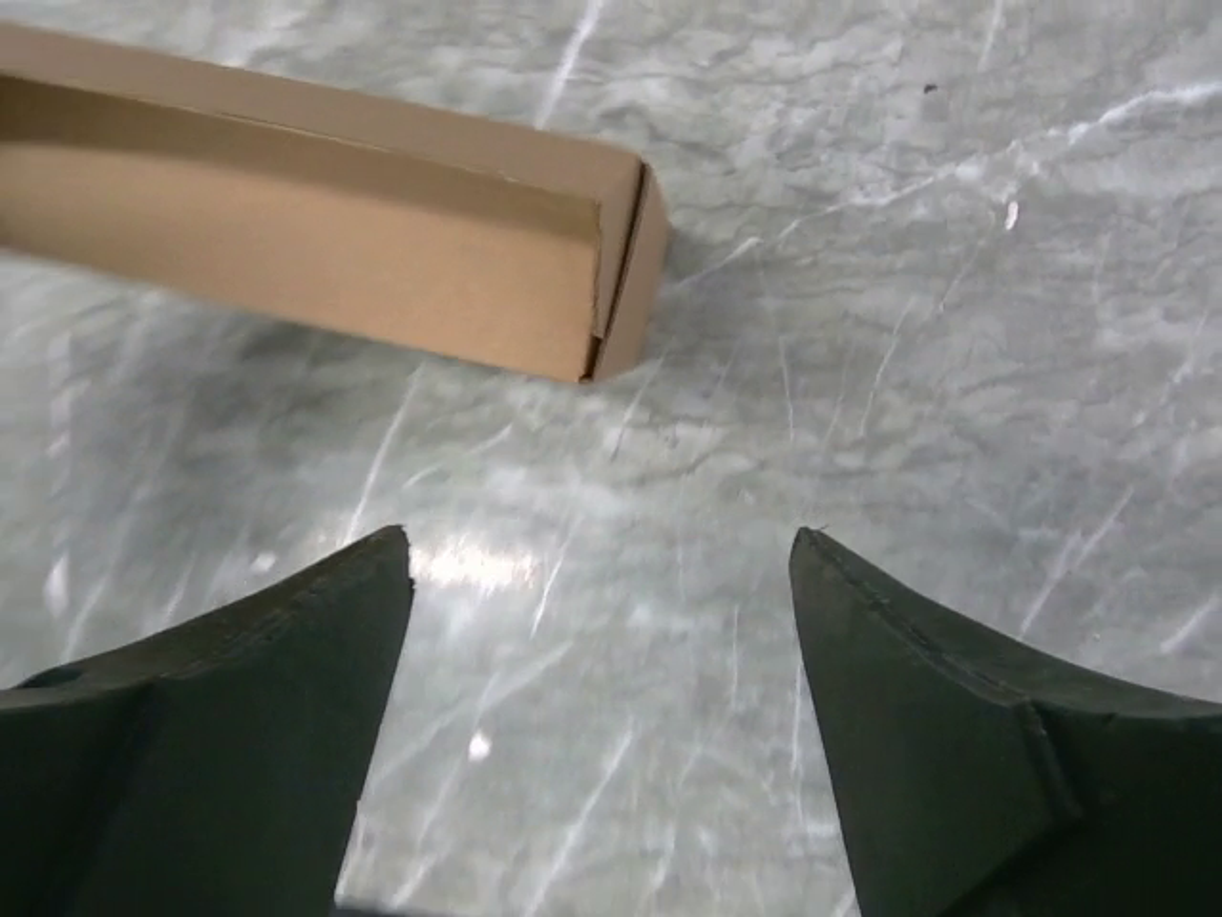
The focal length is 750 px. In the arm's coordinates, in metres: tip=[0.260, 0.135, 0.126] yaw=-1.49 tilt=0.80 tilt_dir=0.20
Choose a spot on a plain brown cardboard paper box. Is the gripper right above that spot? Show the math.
Plain brown cardboard paper box: pixel (482, 239)
Going straight down, the gripper lands at: (653, 479)
Error right in the picture ~ -0.031 m
Error up in the picture ~ 0.066 m
Picture right, in the arm's axes = (cos(yaw), sin(yaw)) = (cos(-1.49), sin(-1.49)) = (0.081, -0.997)
Picture up, in the arm's axes = (-sin(yaw), cos(yaw)) = (0.997, 0.081)
Move = error right * picture right + error up * picture up = -0.031 * (0.081, -0.997) + 0.066 * (0.997, 0.081) = (0.063, 0.036) m
New position = tip + move = (0.260, 0.135) + (0.063, 0.036) = (0.323, 0.171) m
Distance to move = sqrt(0.063**2 + 0.036**2) = 0.073 m
Lined up (within 0.02 m)? 0.073 >= 0.02, so no
